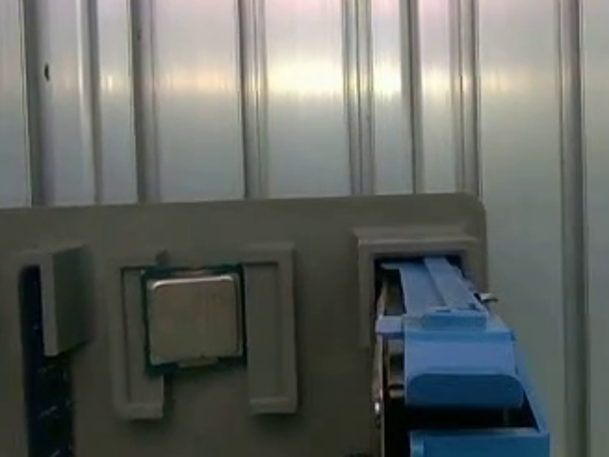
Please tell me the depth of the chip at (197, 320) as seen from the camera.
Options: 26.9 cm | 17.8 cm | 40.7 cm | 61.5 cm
26.9 cm

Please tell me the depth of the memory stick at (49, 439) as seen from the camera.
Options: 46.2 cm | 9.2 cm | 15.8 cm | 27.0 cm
27.0 cm

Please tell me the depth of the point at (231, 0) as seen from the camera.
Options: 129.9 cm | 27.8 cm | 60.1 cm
27.8 cm

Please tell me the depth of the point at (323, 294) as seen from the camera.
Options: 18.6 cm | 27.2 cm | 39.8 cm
27.2 cm

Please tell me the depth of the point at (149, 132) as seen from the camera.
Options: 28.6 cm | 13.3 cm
28.6 cm

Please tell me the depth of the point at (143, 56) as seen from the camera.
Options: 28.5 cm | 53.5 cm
28.5 cm

